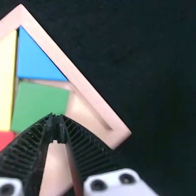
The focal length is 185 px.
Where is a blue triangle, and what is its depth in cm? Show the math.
Pixel: (34, 57)
Edge pixels: (17, 76), (44, 52)
Apparent span = √((44 − 17)² + (76 − 52)²) = 36 px
Actual span ≈ 2.5 cm
Depth = focal length × actual span / apparent span = 185 × 2.5 / 36 = 12.8 cm
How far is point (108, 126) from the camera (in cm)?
14.2
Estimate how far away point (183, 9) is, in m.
0.143
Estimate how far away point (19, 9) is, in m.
0.127
